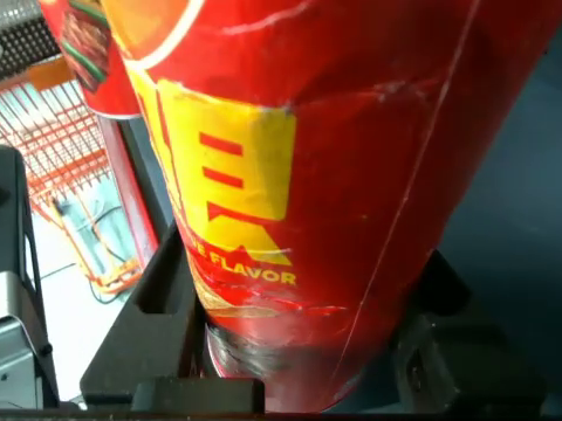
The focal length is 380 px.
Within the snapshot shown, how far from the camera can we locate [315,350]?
85 millimetres

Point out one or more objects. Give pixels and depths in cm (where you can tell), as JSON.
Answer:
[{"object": "red tube", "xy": [336, 176], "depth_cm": 4.8}, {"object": "orange wire cart", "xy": [43, 129]}]

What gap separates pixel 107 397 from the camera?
0.064 metres

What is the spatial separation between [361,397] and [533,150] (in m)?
0.202

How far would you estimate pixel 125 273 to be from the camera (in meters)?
1.170

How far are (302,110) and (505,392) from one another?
0.063 metres

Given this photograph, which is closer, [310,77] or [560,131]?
[310,77]

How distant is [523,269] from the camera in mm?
214

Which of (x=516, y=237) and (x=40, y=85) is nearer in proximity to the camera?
(x=516, y=237)

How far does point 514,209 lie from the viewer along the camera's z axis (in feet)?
0.775

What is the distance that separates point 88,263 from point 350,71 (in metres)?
1.360

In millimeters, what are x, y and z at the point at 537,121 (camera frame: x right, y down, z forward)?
(183, -64, 280)

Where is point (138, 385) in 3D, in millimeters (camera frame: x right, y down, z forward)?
(-24, 30, 64)

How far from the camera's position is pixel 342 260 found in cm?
6.1

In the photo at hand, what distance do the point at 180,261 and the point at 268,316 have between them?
3.2 cm

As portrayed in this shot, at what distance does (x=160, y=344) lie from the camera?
7.3 centimetres

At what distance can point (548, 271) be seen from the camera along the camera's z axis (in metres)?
0.212

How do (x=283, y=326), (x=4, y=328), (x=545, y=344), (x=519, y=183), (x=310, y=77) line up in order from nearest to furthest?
(x=310, y=77) < (x=283, y=326) < (x=545, y=344) < (x=519, y=183) < (x=4, y=328)
